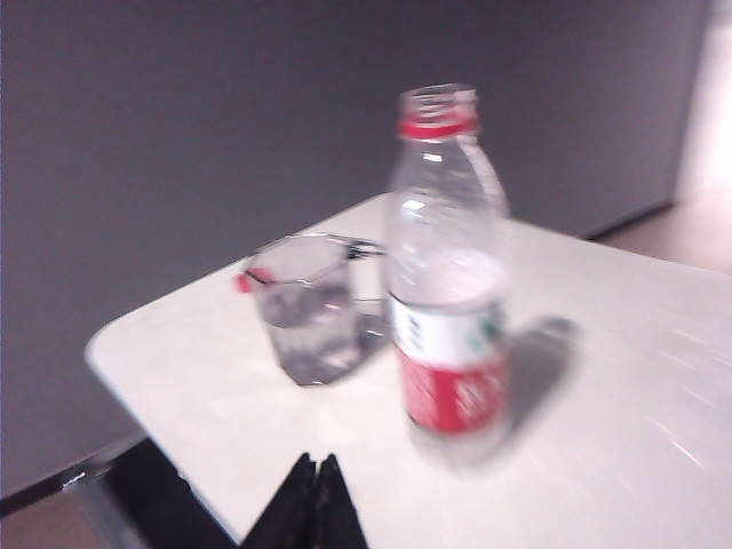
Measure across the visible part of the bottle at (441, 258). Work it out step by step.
Real size ~ 5.9 cm
Opposite edges: (388, 258), (501, 258)
Size in pixels = 501 - 388 = 113 px
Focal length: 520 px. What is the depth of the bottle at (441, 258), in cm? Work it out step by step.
Distance from the camera = focal length * real size / size in pixels = 520 * 5.9 / 113 = 27.2 cm
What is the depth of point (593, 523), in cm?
29.4
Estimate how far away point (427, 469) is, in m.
0.340
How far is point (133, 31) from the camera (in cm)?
94.3
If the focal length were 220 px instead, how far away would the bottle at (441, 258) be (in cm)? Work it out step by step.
Distance from the camera = focal length * real size / size in pixels = 220 * 5.9 / 113 = 11.5 cm
